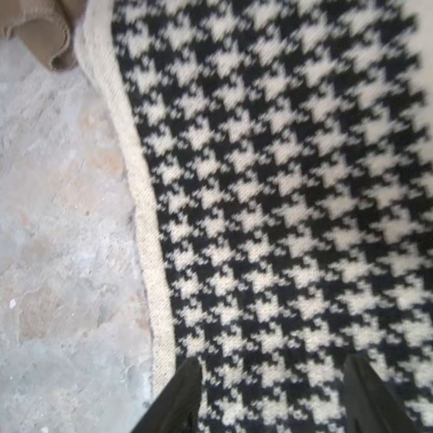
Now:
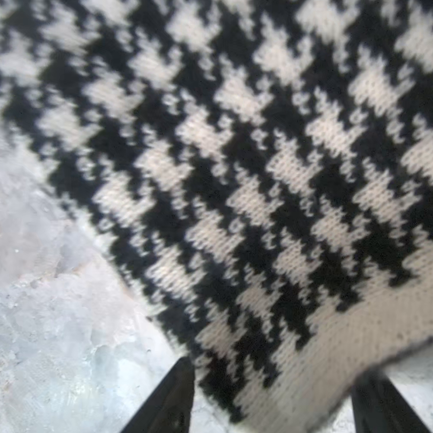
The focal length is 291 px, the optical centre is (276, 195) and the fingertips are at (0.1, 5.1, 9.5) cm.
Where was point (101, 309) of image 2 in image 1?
[128, 341]
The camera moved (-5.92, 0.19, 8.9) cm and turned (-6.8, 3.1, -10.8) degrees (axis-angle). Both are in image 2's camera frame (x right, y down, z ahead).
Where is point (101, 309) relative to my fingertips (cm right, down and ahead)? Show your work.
Same point in image 1: (128, 341)
Lens distortion: small, but non-square pixels can throw off triangulation
Depth ≈ 14.9 cm
Right of the camera ≈ -8.9 cm
Down from the camera ≈ 5.4 cm
From the fingertips = (right, down, depth) − fingertips = (-8.9, 5.4, 14.9) − (0.1, 5.1, 9.5) = (-9.0, 0.3, 5.4) cm
Is that point where the fingertips would close? no
